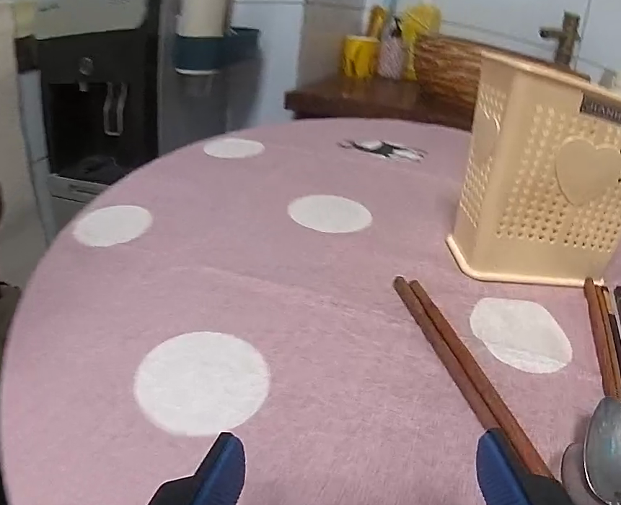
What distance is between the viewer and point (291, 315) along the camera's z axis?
25.6 centimetres

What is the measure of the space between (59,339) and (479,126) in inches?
11.90

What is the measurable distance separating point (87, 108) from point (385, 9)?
769 millimetres

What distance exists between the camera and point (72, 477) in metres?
0.154

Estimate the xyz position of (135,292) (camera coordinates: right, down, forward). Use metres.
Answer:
(-0.113, 0.022, 0.268)

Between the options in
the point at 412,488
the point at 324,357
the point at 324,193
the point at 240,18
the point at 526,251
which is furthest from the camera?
the point at 240,18

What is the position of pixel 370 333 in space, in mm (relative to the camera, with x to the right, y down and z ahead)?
(34, 45, 245)

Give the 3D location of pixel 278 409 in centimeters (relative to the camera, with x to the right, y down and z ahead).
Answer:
(-1.6, 7.2, 19.6)

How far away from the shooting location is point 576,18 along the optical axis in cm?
83.1

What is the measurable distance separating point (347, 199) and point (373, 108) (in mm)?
450

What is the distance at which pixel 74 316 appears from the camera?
245 millimetres

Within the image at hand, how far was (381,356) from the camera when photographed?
230 millimetres

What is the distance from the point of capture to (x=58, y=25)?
663 mm

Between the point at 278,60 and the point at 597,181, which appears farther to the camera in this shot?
the point at 278,60

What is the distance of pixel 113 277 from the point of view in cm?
28.0

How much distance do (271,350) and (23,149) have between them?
872 millimetres

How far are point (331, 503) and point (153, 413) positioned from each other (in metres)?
0.093

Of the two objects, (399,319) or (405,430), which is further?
(399,319)

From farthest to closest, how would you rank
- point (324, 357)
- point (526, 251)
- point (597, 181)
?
point (526, 251) → point (597, 181) → point (324, 357)

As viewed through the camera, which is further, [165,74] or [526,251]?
[165,74]

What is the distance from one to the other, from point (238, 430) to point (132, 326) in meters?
0.098

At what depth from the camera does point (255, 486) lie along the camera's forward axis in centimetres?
16.1

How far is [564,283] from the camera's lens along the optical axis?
0.301 meters
